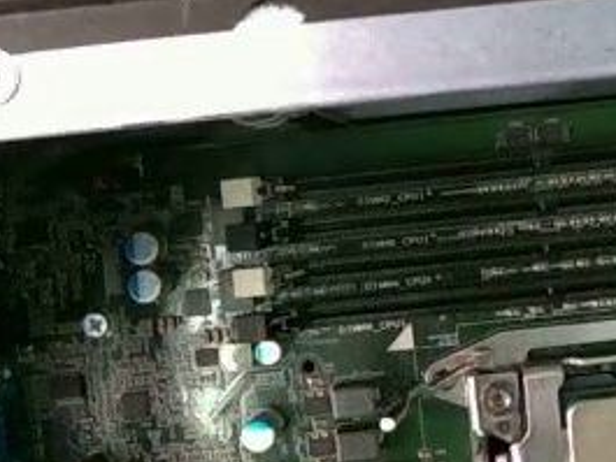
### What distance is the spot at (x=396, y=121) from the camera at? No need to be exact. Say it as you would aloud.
Twenty-two centimetres

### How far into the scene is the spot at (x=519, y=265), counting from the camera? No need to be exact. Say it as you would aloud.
Twenty-two centimetres

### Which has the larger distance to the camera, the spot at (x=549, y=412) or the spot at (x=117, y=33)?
The spot at (x=549, y=412)

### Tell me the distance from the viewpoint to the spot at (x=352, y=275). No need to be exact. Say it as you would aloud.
Twenty-two centimetres

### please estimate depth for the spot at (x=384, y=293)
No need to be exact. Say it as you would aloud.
Twenty-two centimetres

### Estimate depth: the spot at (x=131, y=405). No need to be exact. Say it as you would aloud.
Twenty-three centimetres

